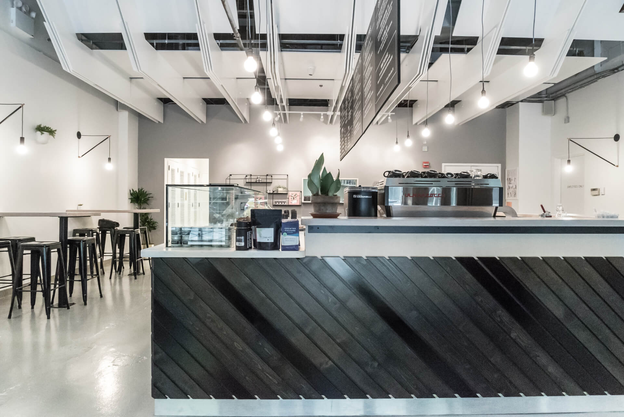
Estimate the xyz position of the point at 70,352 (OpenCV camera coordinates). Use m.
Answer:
(-2.01, 1.20, 2.93)

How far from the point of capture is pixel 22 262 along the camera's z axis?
14.1 ft

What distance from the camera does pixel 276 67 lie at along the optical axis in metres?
4.83

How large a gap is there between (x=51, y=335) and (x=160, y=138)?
5748mm

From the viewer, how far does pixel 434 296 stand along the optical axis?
214 cm

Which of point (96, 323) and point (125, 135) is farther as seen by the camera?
point (125, 135)

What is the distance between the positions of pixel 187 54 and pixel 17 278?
3721 millimetres

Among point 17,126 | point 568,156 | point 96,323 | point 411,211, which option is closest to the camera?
point 411,211

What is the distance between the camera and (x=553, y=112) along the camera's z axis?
24.7 ft

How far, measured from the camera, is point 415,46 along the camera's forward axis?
422cm

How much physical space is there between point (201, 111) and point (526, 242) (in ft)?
23.7

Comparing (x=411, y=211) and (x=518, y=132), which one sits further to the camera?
(x=518, y=132)

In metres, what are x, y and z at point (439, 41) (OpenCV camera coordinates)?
(1.73, -2.26, 4.77)

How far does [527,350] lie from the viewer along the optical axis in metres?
2.16

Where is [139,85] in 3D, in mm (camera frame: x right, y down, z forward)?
(-3309, -2362, 6734)

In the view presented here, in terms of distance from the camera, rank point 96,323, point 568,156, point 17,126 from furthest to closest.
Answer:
point 568,156, point 17,126, point 96,323

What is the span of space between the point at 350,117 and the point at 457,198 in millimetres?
1847

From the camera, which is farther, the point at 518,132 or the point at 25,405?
the point at 518,132

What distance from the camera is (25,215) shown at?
4055 millimetres

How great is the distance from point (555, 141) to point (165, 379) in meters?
8.42

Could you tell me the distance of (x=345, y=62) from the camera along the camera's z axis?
4426mm

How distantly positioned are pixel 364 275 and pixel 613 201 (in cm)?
611

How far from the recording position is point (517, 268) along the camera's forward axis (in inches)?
84.4
